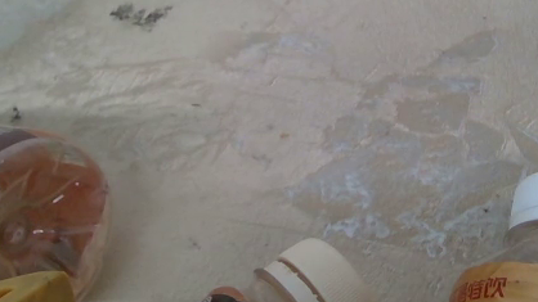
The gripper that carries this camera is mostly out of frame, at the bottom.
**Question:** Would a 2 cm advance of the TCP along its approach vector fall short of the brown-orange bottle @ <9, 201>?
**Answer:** Yep

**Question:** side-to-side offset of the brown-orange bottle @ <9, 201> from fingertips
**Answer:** Estimate: 81 mm to the left.

